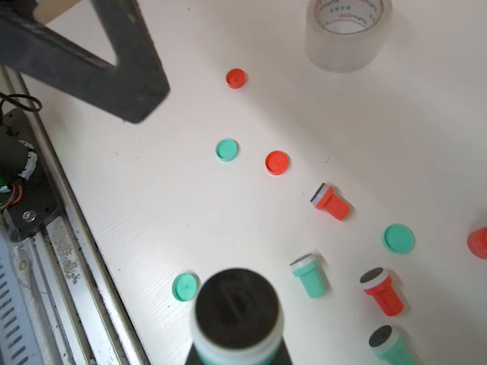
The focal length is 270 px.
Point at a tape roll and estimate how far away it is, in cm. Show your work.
Position in the image: (349, 10)
Endpoints: (306, 24), (387, 27)
Apparent size = √((387 − 306)² + (27 − 24)²) = 81 px
Actual size ≈ 9.5 cm
Distance from the camera = focal length × actual size ÷ apparent size = 270 × 9.5 ÷ 81 = 31.7 cm
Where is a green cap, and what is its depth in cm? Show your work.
Position in the image: (399, 236)
Endpoints: (382, 238), (414, 238)
Apparent size = 414 − 382 = 32 px
Actual size ≈ 3.0 cm
Distance from the camera = focal length × actual size ÷ apparent size = 270 × 3.0 ÷ 32 = 25.3 cm
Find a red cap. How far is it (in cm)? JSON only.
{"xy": [235, 76], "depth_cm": 37.0}
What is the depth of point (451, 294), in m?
0.24
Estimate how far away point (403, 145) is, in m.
0.30
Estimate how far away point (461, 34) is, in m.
0.33
